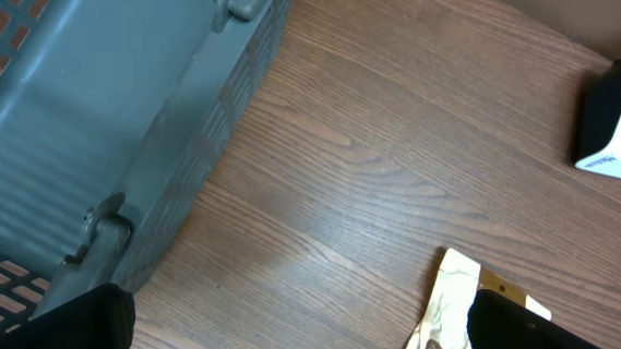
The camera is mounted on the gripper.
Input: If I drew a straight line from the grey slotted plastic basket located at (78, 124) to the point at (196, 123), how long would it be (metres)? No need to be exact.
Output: Somewhere around 0.25 metres.
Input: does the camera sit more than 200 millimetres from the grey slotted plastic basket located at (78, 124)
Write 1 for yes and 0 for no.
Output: 1
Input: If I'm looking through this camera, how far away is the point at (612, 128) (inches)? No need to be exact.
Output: It's 15 inches away.
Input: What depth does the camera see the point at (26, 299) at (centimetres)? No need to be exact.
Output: Maybe 30 centimetres.
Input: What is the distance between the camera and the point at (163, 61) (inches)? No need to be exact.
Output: The camera is 16 inches from the point at (163, 61).
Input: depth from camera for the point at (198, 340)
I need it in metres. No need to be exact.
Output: 0.38 metres from the camera.
